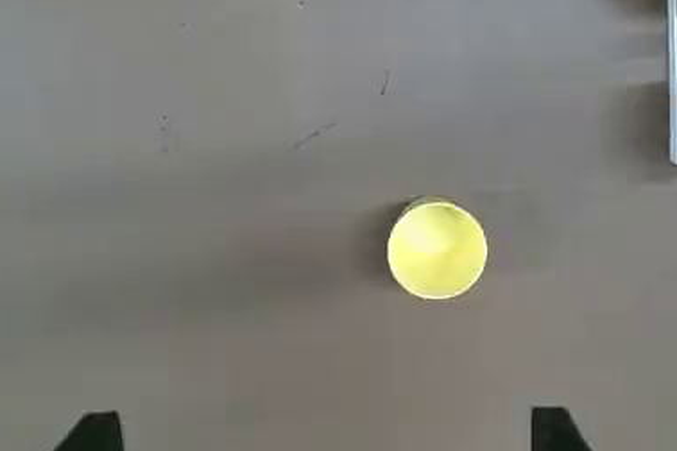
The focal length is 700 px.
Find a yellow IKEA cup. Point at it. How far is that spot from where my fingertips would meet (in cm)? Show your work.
Where the fingertips would meet: pixel (333, 412), depth ≈ 15.6 cm
Yellow IKEA cup: pixel (436, 249), depth ≈ 54.3 cm
Forward = object depth - fingertip depth = 54.3 - 15.6 = 38.7 cm
Right of the fingertips ≈ 5.9 cm
Down from the fingertips ≈ 0.8 cm
Total distance = √(forward² + right² + down²) = √(38.7² + 5.9² + 0.8²) = 39.2 cm
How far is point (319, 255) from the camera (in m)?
0.62
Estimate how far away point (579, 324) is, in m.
0.63
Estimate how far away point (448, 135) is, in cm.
60.1
